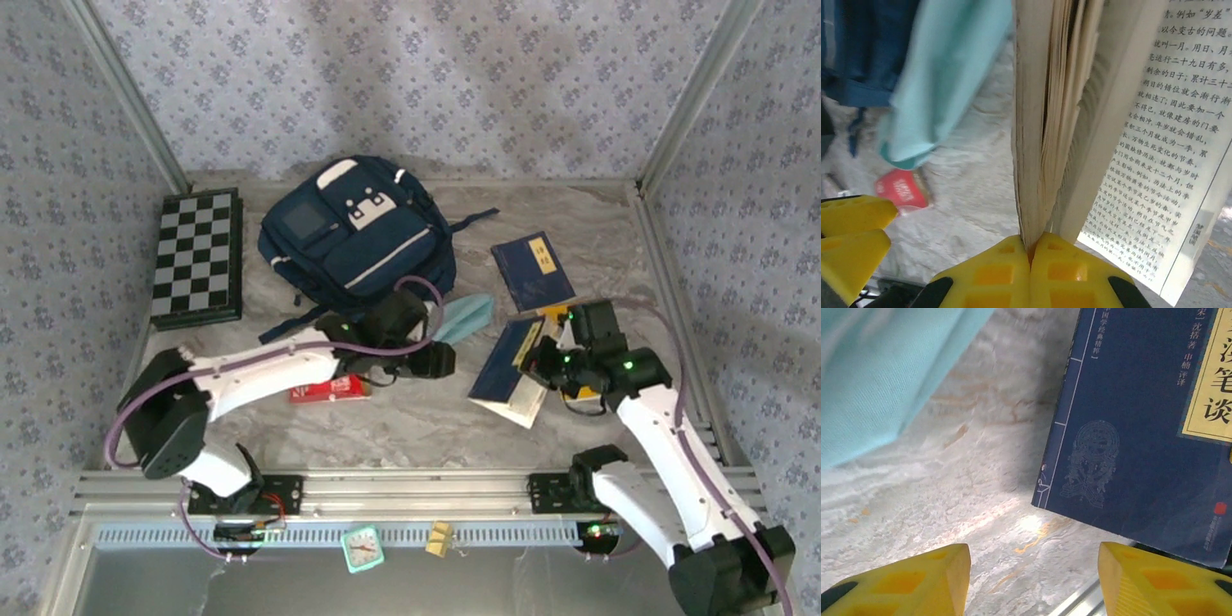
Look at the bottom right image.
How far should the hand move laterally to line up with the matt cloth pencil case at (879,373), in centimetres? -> The sideways correction needed to align the end effector with the matt cloth pencil case at (879,373) is 6.1 centimetres left.
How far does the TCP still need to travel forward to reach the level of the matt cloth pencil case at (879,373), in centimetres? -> Along where the gripper points, the separation between its tips and the matt cloth pencil case at (879,373) is 3.7 centimetres.
